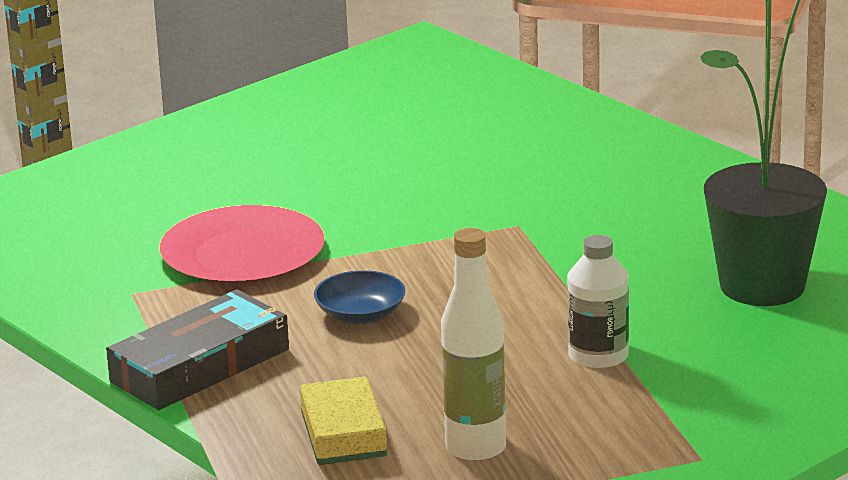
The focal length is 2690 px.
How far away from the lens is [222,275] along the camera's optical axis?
2952mm

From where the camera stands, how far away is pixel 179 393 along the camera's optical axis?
8.968 feet

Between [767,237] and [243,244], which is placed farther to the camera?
[243,244]

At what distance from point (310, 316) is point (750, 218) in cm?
48.0

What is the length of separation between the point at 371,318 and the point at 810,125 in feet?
5.826

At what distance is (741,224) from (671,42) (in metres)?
2.296

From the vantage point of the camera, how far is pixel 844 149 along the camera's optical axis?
4643 mm

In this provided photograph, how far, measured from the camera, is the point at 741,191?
2.856 m

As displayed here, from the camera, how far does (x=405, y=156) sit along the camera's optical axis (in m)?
3.233

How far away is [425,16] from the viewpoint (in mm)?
5237

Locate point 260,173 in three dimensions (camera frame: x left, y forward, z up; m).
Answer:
(0.195, 3.205, 0.079)

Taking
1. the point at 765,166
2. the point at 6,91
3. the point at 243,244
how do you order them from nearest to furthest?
the point at 765,166, the point at 243,244, the point at 6,91

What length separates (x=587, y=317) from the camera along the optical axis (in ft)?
9.004

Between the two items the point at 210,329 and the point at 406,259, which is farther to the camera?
the point at 406,259

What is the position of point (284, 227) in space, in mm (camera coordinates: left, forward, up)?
(158, 3056, 14)

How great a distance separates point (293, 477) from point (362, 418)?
0.092m

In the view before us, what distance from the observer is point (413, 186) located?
3160 millimetres
